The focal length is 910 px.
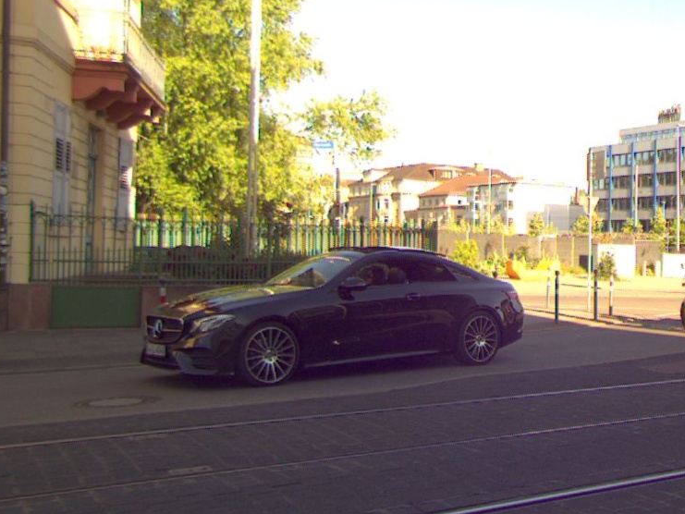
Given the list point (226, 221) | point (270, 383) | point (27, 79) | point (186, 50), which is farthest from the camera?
point (186, 50)

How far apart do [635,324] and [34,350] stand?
30.8 ft

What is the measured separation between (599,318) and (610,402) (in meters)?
9.79

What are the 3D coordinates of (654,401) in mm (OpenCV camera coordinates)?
(2757, 1246, 7742)

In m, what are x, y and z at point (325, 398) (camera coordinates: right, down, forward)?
(-0.11, 1.19, 8.22)

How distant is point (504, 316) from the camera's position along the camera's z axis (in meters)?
11.8

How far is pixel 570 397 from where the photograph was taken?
7.99 metres

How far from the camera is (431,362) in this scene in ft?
36.2

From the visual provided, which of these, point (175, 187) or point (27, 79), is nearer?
point (27, 79)

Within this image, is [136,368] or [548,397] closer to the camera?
[548,397]

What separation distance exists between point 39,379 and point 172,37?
5243cm

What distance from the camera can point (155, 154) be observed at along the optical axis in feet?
190

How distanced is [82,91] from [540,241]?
37.6 meters

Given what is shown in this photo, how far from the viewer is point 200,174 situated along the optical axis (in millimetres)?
68679

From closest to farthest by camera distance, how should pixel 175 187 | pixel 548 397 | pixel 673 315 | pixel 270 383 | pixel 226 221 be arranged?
pixel 548 397 < pixel 270 383 < pixel 673 315 < pixel 226 221 < pixel 175 187

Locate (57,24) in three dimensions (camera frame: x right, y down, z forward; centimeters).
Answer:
(-474, -386, 1712)

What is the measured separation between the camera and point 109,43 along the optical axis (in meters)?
21.6

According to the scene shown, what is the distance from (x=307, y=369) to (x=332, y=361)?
1.10 meters

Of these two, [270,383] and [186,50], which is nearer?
[270,383]

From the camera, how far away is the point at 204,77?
53.4m

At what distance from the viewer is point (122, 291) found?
628 inches

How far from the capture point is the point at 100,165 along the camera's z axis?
20940mm

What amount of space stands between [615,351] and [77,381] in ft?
20.4
